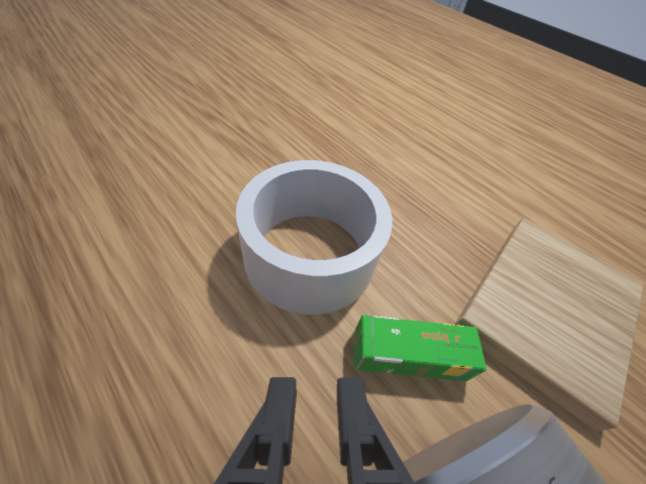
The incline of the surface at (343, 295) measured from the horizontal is 90°.
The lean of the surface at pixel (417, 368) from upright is 0°.
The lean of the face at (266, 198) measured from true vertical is 0°.
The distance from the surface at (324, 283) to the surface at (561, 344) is 15 cm.
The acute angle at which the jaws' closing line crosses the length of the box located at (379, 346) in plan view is 4°.
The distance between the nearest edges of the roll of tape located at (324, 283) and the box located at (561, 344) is 6 cm.
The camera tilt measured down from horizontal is 52°.
